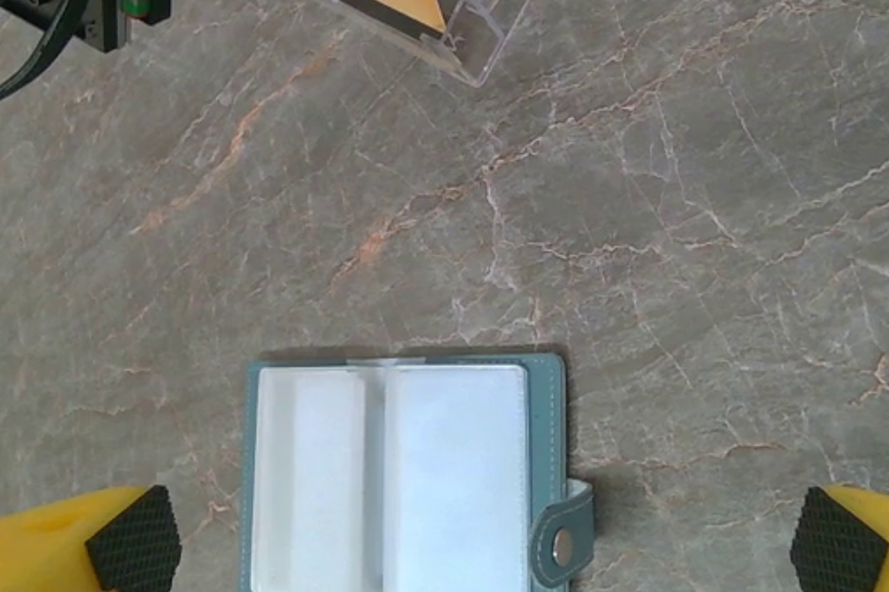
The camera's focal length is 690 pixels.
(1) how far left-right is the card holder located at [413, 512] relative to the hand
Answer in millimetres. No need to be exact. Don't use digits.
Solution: Twenty-five millimetres to the left
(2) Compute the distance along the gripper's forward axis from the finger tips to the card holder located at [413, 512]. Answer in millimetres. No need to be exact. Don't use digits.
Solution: One hundred eighteen millimetres
